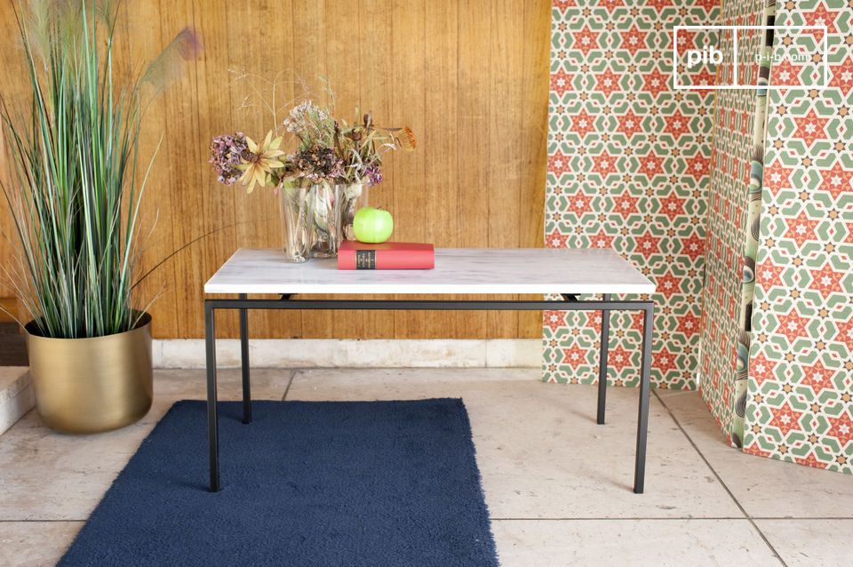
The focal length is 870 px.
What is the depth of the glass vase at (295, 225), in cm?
304.5
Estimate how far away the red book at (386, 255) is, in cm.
292.8
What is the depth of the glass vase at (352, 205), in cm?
311.1
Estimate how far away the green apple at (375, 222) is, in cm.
305.7
